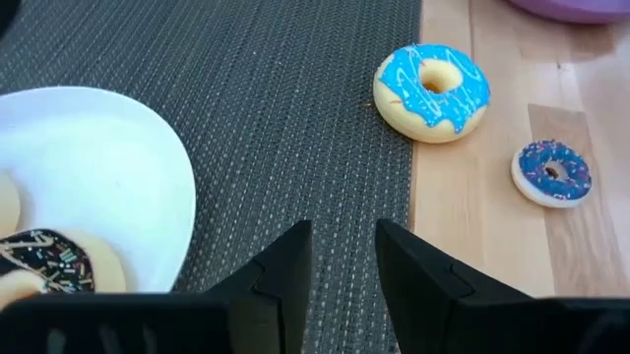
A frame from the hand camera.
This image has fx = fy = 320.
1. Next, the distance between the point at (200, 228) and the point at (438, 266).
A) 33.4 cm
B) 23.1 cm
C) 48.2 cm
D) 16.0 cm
D
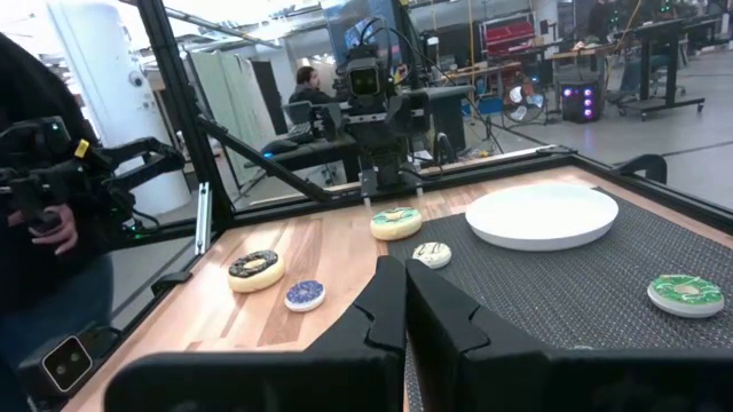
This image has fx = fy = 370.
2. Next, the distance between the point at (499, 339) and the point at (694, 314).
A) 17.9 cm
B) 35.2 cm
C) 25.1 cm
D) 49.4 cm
B
